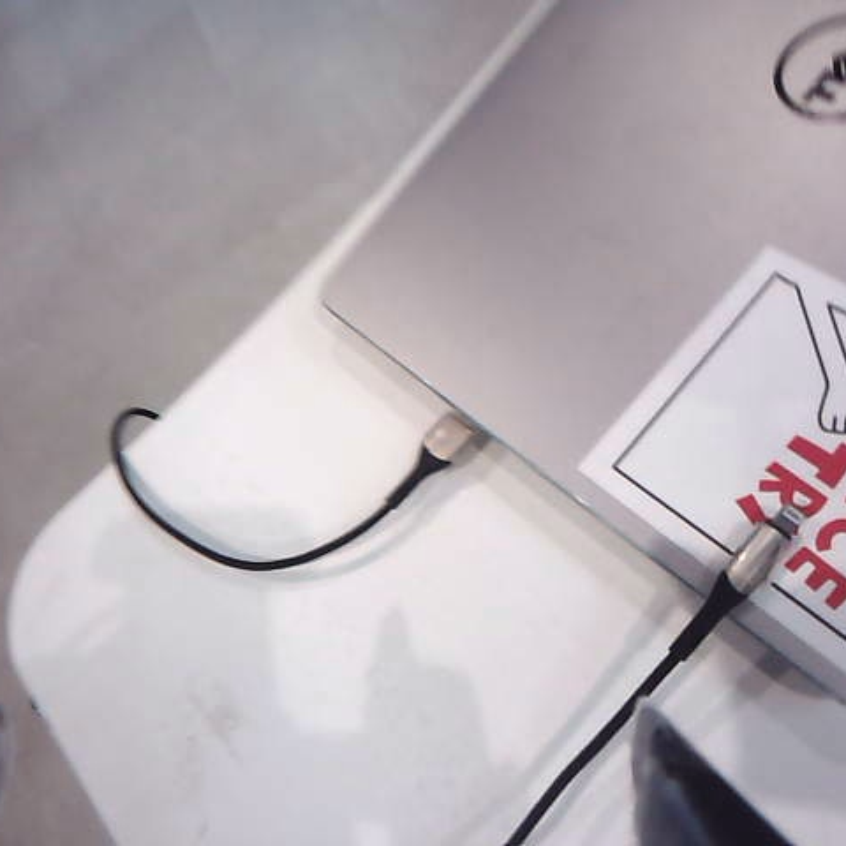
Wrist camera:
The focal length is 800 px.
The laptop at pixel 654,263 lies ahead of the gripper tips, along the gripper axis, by 0.192 m.
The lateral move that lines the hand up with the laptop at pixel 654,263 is 0.096 m right.
